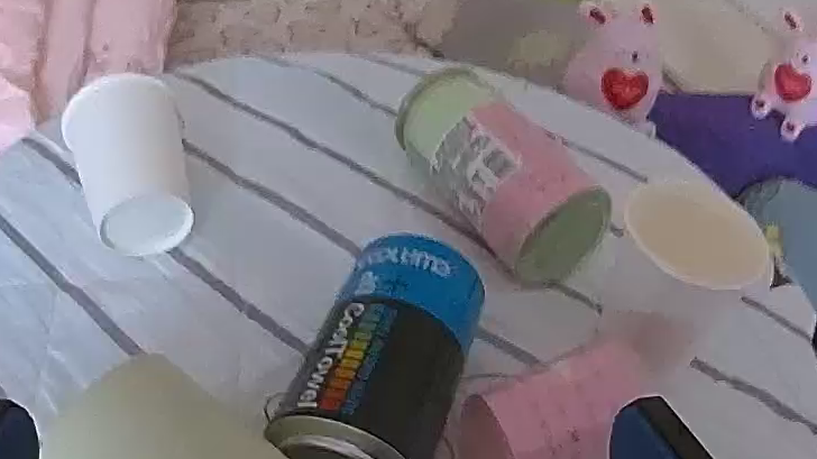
1. Looking through the camera, which side of the small pink cup located at 536,430 does the white paper cup located at 119,127 not sit on, left or right?
right
2. Would the white paper cup located at 119,127 need a longer hook than the small pink cup located at 536,430 to pull it in to the camera?
yes
3. A gripper sweeps horizontally across the image from the left edge to the right edge. Which does it pass first, the white paper cup located at 119,127 or the small pink cup located at 536,430?
the white paper cup
